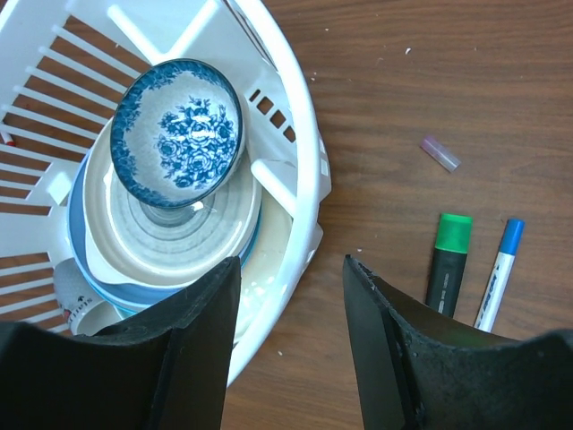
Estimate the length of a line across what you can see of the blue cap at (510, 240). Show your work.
Actual span ~ 3.0 cm
Edges: (506, 254), (517, 219)
Span in the image = sqrt((517 - 506)**2 + (254 - 219)**2) = 37 px
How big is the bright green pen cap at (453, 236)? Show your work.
Actual span ~ 3.2 cm
Edges: (451, 251), (457, 215)
Span in the image = sqrt((457 - 451)**2 + (251 - 215)**2) = 36 px
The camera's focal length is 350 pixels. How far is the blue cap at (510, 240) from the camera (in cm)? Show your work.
Distance = focal length * actual span / span in the image = 350 * 3.0 / 37 = 28.4 cm
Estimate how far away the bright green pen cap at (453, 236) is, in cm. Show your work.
Distance = focal length * actual span / span in the image = 350 * 3.2 / 36 = 31.1 cm
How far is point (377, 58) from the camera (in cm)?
34.2
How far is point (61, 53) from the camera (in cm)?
33.7
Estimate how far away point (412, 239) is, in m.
0.333
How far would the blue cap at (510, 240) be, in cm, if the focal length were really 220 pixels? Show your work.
Distance = focal length * actual span / span in the image = 220 * 3.0 / 37 = 17.8 cm
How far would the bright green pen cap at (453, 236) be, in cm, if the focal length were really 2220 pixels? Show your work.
Distance = focal length * actual span / span in the image = 2220 * 3.2 / 36 = 197.3 cm
